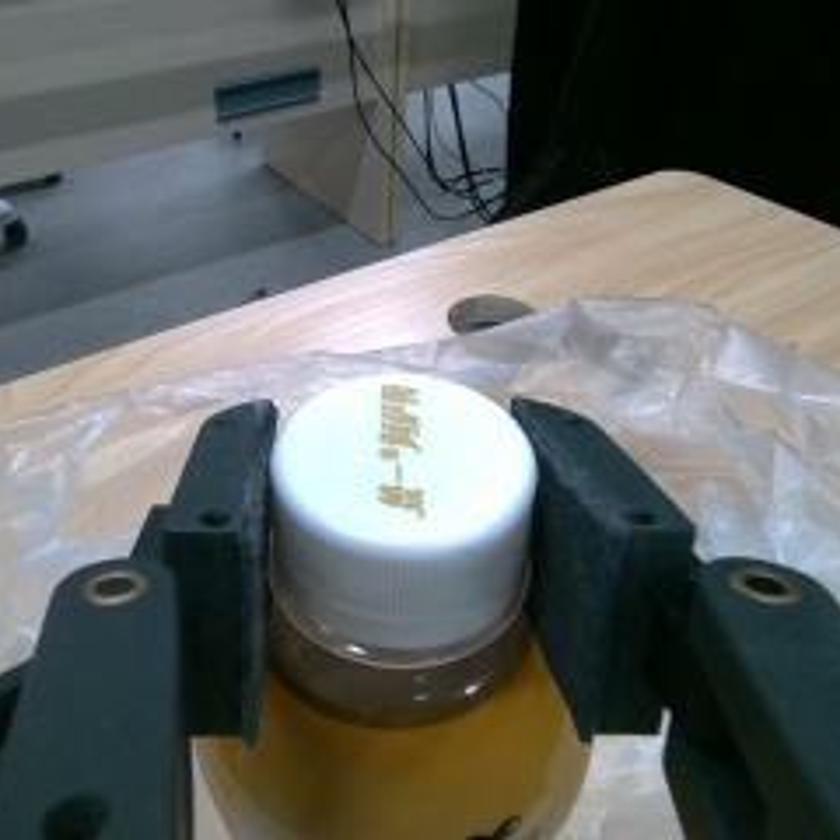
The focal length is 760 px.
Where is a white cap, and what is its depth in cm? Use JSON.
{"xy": [400, 460], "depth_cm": 9.1}
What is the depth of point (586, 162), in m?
1.38
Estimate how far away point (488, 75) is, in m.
1.59
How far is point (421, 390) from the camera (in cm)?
10.4
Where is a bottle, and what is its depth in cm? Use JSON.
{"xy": [418, 743], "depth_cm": 8.6}
